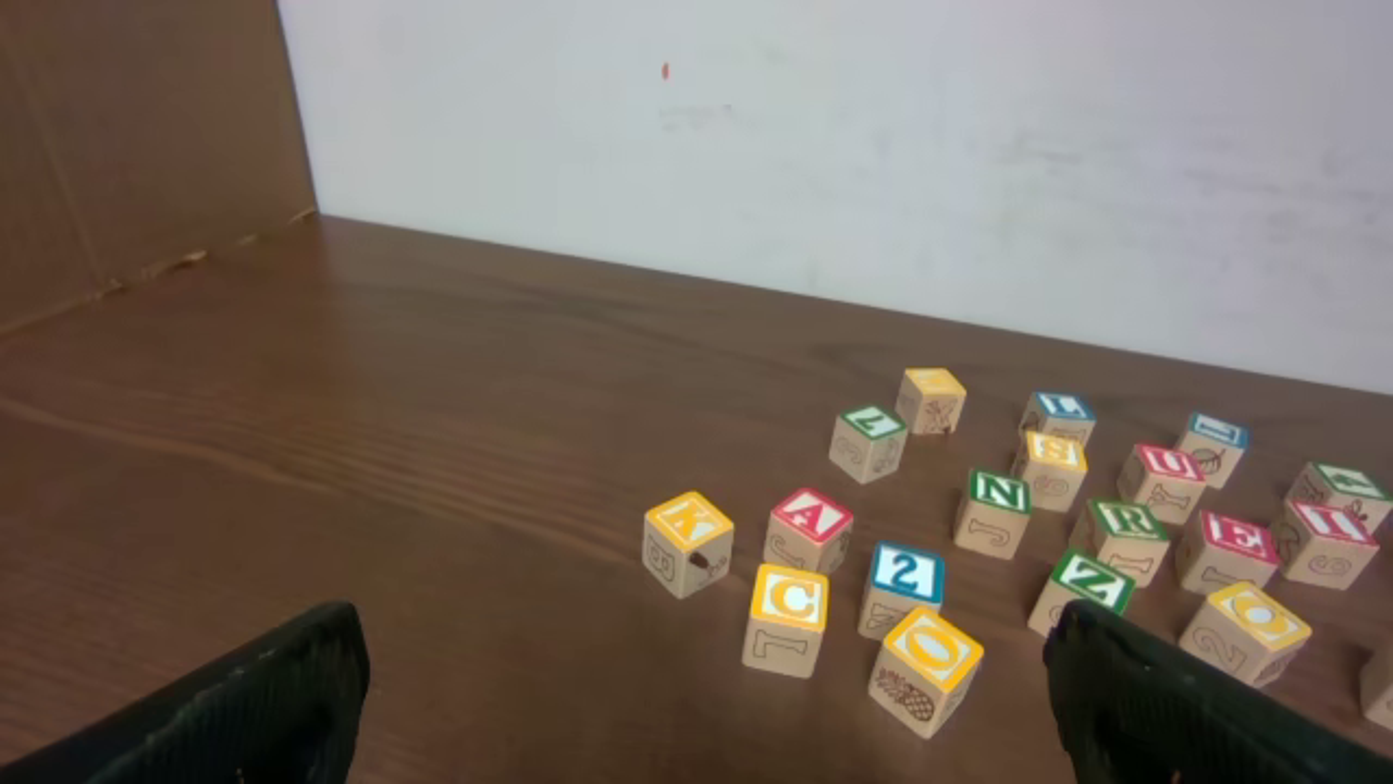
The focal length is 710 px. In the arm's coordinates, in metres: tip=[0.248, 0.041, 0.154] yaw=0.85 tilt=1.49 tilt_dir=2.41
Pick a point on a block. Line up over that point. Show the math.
Block: at (930, 654)
Going straight down, the gripper lands: below the picture
Gap right in the picture ≈ 0.100 m
Gap up in the picture ≈ 0.112 m
Picture right, in the arm's axes = (cos(yaw), sin(yaw)) = (cos(0.85), sin(0.85)) = (0.660, 0.751)
Picture up, in the arm's axes = (-sin(yaw), cos(yaw)) = (-0.751, 0.660)
Move = gap right × picture right + gap up × picture up = 0.100 × (0.660, 0.751) + 0.112 × (-0.751, 0.660) = (-0.018, 0.149) m
New position = tip + move = (0.248, 0.041) + (-0.018, 0.149) = (0.230, 0.190) m
Length of the move = √((-0.018)² + 0.149²) = 0.150 m
Lined up before the move (within 0.02 m)? 0.150 ≥ 0.02, so no
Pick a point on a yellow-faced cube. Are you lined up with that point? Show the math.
Yellow-faced cube: at (930, 401)
Going straight down, the gripper lands: below the picture
Gap right in the picture ≈ 0.155 m
Gap up in the picture ≈ 0.304 m
Picture right, in the arm's axes = (cos(yaw), sin(yaw)) = (cos(0.85), sin(0.85)) = (0.660, 0.751)
Picture up, in the arm's axes = (-sin(yaw), cos(yaw)) = (-0.751, 0.660)
Move = gap right × picture right + gap up × picture up = 0.155 × (0.660, 0.751) + 0.304 × (-0.751, 0.660) = (-0.126, 0.317) m
New position = tip + move = (0.248, 0.041) + (-0.126, 0.317) = (0.122, 0.358) m
Length of the move = √((-0.126)² + 0.317²) = 0.341 m
Lined up (within 0.02 m)? 0.341 ≥ 0.02, so no
